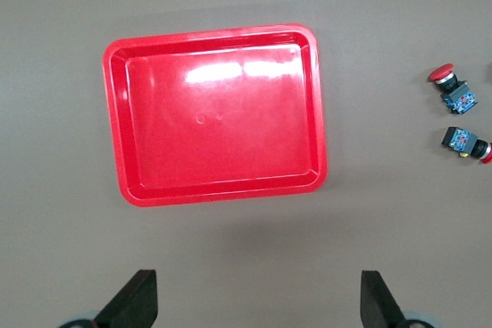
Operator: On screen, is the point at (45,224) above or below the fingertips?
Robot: above
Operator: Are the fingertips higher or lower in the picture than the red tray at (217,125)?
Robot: lower
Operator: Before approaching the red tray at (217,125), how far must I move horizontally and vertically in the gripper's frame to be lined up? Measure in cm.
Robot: left 10 cm, up 6 cm
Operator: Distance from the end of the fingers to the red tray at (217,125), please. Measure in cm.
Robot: 43 cm
